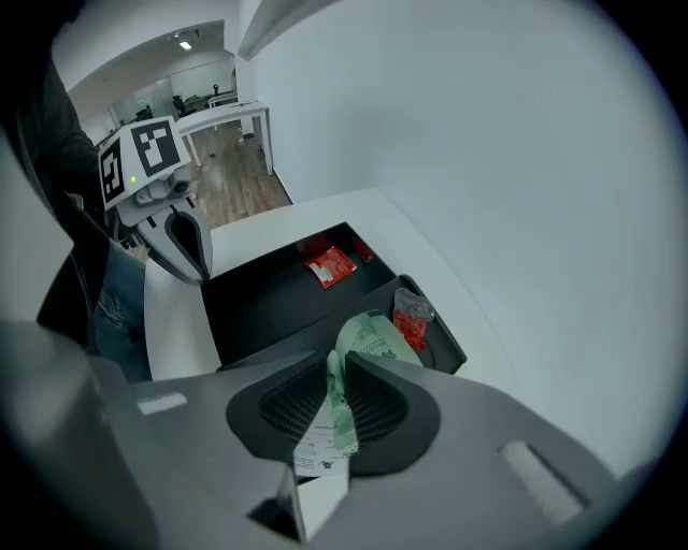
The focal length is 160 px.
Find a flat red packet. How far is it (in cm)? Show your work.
Pixel: (332, 265)
Opposite edges: (316, 276), (346, 255)
Size in pixels = sqrt((346 - 316)^2 + (276 - 255)^2) = 37 px
Actual size: about 6.5 cm
Depth = focal length * actual size / size in pixels = 160 * 6.5 / 37 = 28.1 cm
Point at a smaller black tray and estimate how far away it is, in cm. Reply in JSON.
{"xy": [446, 341], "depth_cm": 16.9}
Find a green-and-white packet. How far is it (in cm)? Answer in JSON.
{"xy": [367, 341], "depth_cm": 11.0}
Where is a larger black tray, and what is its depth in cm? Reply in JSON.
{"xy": [268, 295], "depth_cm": 24.1}
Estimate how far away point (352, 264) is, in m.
0.280
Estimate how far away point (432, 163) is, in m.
0.273
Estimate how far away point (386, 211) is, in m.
0.386
